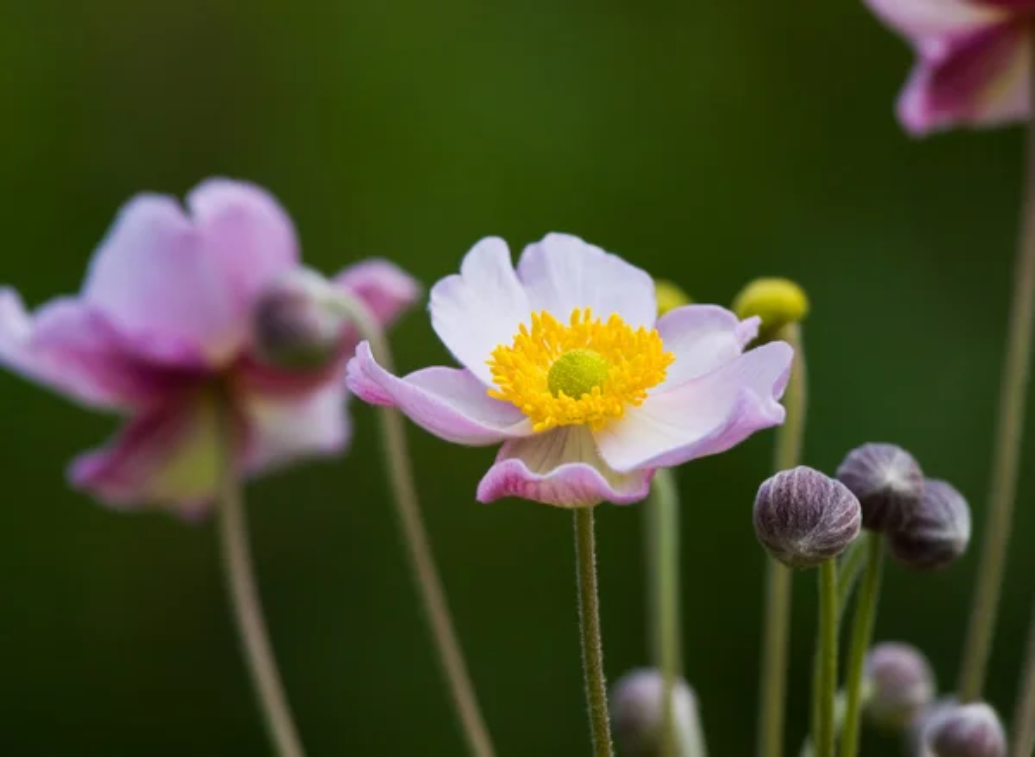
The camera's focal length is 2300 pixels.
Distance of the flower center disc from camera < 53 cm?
Yep.
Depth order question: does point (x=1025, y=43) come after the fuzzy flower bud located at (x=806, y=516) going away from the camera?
Yep.
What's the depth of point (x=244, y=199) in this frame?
40.5 cm.
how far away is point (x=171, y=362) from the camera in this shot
41.4 cm.
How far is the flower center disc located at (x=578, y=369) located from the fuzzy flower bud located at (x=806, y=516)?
4.0 cm.
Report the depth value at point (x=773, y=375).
27.4 cm.
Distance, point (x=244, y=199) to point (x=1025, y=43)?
14.2 cm.
